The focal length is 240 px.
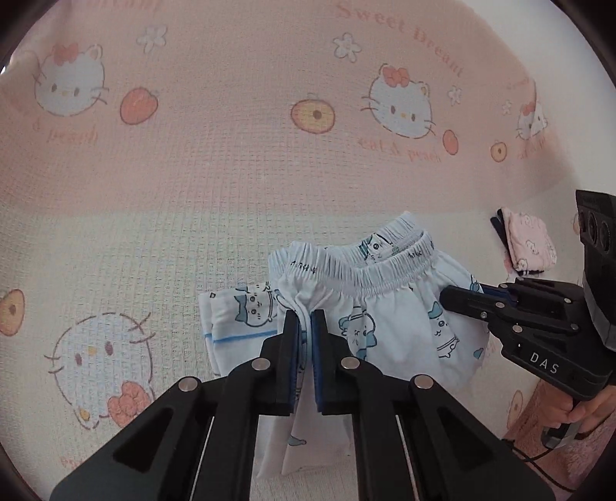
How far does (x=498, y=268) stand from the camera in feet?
0.881

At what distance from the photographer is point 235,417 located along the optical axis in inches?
2.02

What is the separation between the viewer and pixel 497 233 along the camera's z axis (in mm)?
307

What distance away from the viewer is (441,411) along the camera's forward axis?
0.051m

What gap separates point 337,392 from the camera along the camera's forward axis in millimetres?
64

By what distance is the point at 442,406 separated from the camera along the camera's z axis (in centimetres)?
5.1

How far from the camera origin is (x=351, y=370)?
69mm
